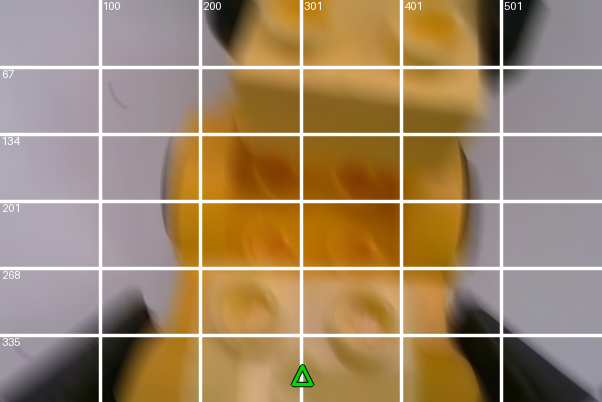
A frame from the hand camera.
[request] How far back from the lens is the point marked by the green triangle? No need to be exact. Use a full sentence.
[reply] The point marked by the green triangle sits 6 centimeters from the camera.
